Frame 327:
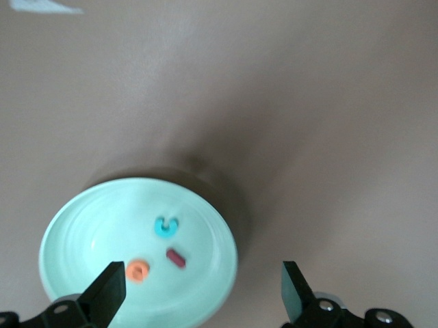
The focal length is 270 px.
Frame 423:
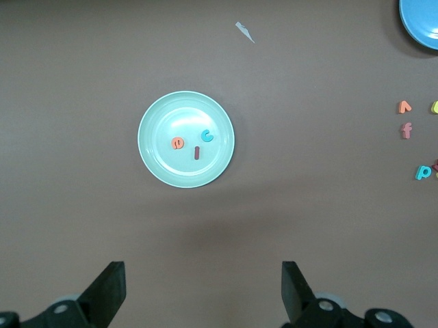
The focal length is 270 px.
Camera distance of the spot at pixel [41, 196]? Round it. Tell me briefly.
The depth of the spot at pixel [41, 196] is 23 inches.
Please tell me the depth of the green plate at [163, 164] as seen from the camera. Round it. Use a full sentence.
The distance between the lens and the green plate at [163, 164] is 22 inches.
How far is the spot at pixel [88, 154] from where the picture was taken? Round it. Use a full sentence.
The spot at pixel [88, 154] has a depth from the camera of 22 inches.
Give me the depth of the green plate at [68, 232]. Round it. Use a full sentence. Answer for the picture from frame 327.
The camera is separated from the green plate at [68, 232] by 11 inches.
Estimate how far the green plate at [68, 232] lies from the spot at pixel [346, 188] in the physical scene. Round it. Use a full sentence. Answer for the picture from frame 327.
A straight line from the spot at pixel [346, 188] to the green plate at [68, 232] would be 12 inches long.
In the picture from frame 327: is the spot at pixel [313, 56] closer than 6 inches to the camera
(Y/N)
N.
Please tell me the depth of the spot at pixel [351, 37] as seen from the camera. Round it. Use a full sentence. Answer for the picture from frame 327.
From the lens, the spot at pixel [351, 37] is about 10 inches away.
